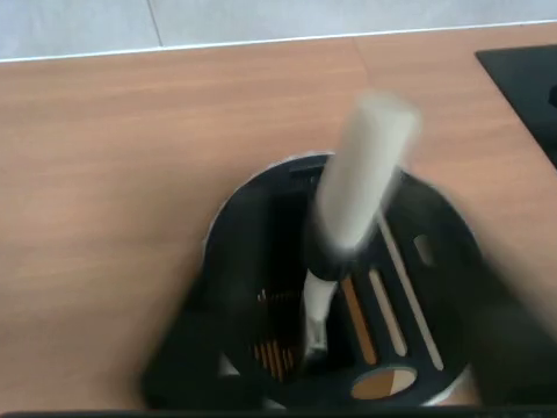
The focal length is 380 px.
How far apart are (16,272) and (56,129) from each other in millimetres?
188

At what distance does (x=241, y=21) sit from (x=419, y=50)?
29.3 centimetres

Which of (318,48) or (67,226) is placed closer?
(67,226)

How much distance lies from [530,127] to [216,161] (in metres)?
0.454

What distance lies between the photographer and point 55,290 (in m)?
0.372

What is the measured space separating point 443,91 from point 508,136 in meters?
0.118

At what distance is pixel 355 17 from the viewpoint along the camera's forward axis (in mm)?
609

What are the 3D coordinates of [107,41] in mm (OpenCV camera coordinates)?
(-252, -248, 571)

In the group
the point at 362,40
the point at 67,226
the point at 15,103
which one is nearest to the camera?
the point at 67,226

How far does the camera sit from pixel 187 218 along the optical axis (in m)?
0.420

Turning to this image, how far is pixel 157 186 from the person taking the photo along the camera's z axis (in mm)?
440

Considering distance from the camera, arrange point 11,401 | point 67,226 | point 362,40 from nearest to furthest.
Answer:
point 11,401 < point 67,226 < point 362,40

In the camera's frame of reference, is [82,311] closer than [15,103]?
Yes

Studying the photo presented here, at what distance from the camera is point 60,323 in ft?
1.168

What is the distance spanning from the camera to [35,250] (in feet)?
1.287

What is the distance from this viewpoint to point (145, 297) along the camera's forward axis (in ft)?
1.219

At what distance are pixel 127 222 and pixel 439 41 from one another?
57.8 cm

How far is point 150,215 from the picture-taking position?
1.376ft

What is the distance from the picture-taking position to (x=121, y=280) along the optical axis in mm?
380

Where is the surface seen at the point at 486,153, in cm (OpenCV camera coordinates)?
(28.7, -7.6, 49.5)

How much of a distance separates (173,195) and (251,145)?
115 millimetres

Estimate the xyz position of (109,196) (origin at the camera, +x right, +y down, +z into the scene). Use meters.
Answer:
(-0.187, -0.013, 0.430)

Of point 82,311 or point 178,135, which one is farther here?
point 178,135
